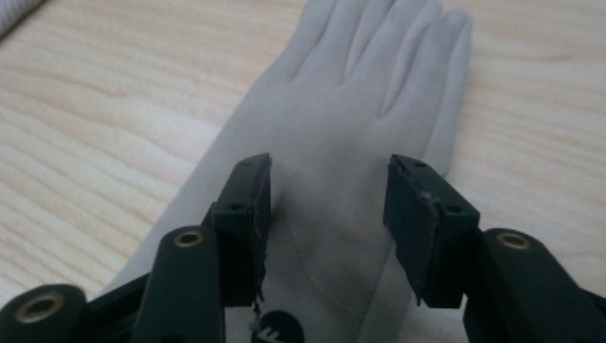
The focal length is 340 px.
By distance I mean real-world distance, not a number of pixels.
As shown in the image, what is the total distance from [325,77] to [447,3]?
0.310ft

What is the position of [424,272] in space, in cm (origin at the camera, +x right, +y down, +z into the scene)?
(2.6, 2.2, 7.3)

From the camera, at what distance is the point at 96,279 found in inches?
4.57

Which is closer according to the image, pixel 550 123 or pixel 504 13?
pixel 550 123

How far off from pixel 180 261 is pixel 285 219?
0.044 m

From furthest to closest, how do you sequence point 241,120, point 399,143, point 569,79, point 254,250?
point 569,79 → point 241,120 → point 399,143 → point 254,250

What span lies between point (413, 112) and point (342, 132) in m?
0.026

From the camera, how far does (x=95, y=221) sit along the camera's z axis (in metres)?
0.126

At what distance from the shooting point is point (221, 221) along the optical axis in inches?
2.77

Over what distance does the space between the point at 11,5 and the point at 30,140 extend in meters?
0.091

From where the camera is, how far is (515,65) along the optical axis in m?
0.159

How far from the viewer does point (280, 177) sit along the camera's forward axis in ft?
0.359

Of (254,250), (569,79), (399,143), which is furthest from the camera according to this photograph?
(569,79)

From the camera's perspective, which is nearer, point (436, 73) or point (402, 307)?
point (402, 307)

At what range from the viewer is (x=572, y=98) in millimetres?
149

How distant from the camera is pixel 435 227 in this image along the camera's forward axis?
2.77 inches

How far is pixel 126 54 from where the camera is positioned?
0.168m

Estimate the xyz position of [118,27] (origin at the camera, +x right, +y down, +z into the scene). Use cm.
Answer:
(-9.8, -7.7, 17.7)

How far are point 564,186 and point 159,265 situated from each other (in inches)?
5.55

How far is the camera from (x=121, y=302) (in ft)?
0.199

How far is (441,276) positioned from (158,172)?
110 millimetres

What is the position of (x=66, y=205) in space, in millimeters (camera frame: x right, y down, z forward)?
(-92, 13, 129)

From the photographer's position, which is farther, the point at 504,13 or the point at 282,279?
the point at 504,13
